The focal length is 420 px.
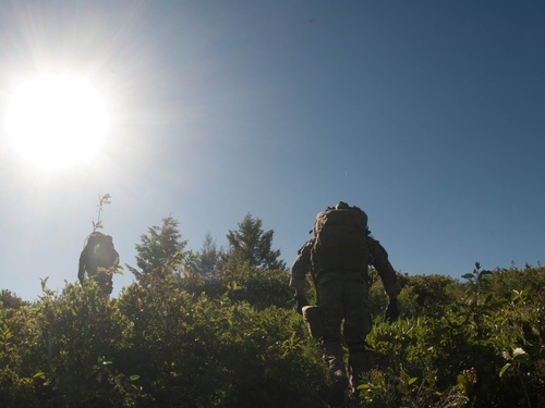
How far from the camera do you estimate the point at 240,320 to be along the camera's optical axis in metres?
4.38

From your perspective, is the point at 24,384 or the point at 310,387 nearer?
the point at 24,384

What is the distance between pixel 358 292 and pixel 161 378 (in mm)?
2266

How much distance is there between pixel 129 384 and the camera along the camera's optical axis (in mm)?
3018

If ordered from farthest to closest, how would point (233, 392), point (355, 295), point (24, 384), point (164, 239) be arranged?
1. point (164, 239)
2. point (355, 295)
3. point (233, 392)
4. point (24, 384)

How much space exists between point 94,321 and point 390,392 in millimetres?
2483

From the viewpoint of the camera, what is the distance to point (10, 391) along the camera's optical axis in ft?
9.60

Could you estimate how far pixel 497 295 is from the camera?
28.0 feet

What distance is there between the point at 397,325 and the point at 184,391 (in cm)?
231

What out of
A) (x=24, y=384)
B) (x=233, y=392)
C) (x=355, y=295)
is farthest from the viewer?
(x=355, y=295)

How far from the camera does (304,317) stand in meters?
4.63

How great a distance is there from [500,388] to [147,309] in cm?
306

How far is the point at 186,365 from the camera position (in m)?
3.58

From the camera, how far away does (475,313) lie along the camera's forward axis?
3.70 m

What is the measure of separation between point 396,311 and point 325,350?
1.15 m

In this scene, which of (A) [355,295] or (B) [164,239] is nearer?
(A) [355,295]

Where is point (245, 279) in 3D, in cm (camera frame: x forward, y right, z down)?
(1118, -72, 202)

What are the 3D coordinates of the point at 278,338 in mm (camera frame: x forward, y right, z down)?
(4437, 63, 1440)

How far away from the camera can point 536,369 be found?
307 cm

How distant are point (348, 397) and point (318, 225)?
199cm

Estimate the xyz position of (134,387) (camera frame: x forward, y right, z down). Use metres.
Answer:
(2.95, -0.98, 1.31)

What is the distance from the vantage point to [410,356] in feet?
11.5

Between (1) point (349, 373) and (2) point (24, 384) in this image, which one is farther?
(1) point (349, 373)
